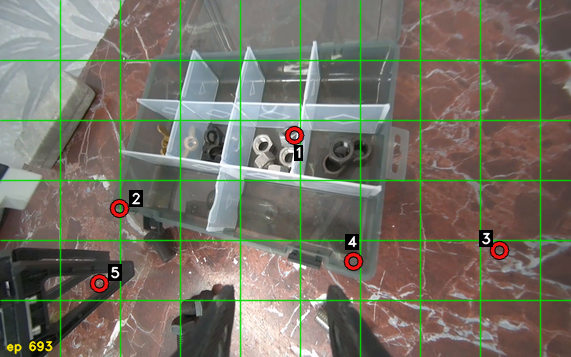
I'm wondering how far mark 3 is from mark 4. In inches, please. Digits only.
4.8
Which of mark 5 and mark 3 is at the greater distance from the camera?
mark 5
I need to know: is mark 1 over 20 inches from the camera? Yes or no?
no
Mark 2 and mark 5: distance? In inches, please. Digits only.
5.5
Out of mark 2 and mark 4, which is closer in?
mark 4
